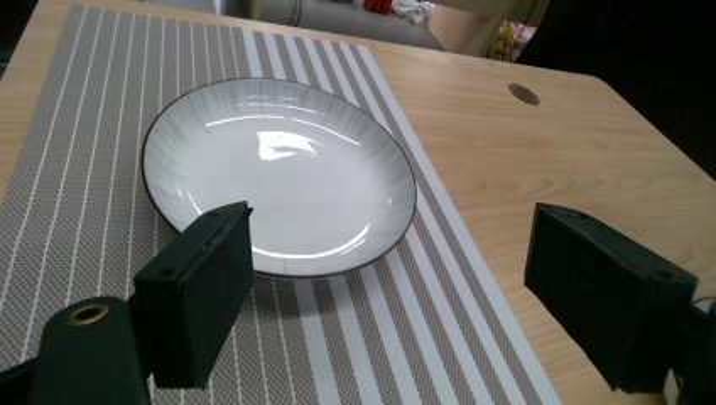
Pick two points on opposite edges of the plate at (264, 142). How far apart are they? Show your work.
Physical size ≈ 17.4 cm
Edge pixels: (161, 113), (400, 237)
Size in pixels = √((400 - 161)² + (237 - 113)²) = 269 px
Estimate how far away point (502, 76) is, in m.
0.522
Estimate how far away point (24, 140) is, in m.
0.230
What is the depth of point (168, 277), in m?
0.061
